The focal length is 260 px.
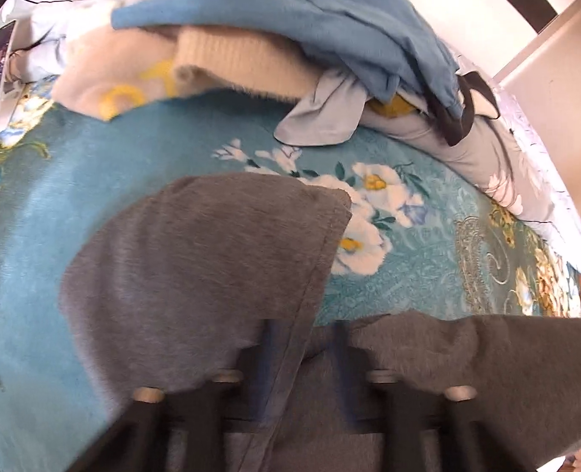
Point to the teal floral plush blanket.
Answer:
[20,222]

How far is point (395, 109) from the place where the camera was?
280 mm

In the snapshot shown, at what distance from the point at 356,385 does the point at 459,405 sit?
36 millimetres

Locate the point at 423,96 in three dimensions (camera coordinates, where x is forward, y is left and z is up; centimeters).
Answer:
(26.9, -16.4, 18.3)

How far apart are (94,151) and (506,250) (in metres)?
0.578

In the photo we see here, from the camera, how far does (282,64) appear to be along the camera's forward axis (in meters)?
0.223

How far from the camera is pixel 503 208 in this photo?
37.3 centimetres

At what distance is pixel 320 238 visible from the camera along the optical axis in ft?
0.508

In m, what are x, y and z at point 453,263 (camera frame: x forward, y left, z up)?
(0.272, -0.196, -0.030)

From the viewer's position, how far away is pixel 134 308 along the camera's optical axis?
14.6 centimetres

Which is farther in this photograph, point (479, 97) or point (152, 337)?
point (479, 97)

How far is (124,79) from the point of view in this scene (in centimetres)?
19.4

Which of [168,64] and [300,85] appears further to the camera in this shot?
[300,85]

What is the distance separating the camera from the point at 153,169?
21.4cm

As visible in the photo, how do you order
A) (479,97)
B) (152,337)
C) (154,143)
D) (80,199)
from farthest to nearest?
1. (479,97)
2. (154,143)
3. (80,199)
4. (152,337)

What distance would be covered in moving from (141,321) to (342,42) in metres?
0.290

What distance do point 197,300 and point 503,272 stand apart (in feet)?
1.360

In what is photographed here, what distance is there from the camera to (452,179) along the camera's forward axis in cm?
33.8
